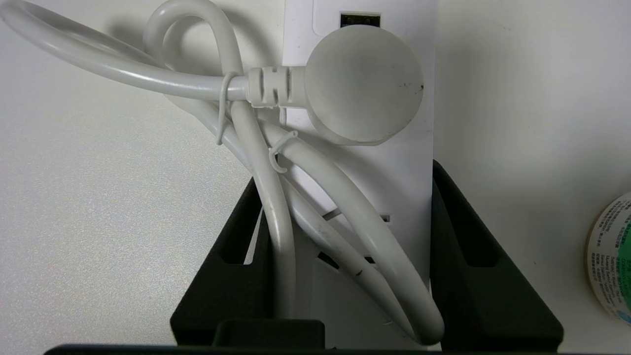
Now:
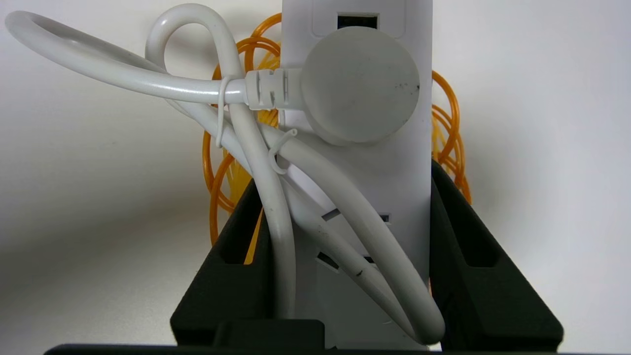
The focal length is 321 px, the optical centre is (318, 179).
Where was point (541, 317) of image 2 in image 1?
on the gripper
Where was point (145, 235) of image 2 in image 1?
out of view
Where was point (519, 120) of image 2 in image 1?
out of view
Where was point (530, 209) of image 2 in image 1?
out of view
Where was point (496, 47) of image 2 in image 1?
out of view
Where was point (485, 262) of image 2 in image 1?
on the gripper
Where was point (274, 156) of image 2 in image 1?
moved
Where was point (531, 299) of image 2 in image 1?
on the gripper
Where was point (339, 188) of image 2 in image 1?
moved
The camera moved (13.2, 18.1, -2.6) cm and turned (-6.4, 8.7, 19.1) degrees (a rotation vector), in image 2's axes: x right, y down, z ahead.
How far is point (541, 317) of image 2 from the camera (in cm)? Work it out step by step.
Match in image 1: it moves with the camera, so can't triangulate
Depth by eye ≈ 6.8 cm
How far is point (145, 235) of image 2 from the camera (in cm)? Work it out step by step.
Match in image 1: out of view, so can't triangulate
Depth by eye ≈ 17.9 cm
